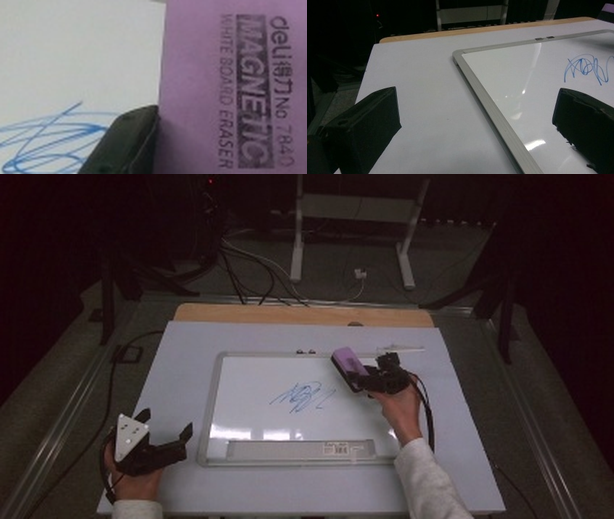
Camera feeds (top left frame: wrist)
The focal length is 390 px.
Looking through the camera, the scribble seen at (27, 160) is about 22.5 cm away.
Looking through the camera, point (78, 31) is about 27.3 cm away.
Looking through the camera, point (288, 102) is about 8.9 cm away.
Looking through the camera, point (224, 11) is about 10.5 cm away.
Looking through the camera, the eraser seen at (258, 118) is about 8.9 cm away.
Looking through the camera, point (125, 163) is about 7.4 cm away.
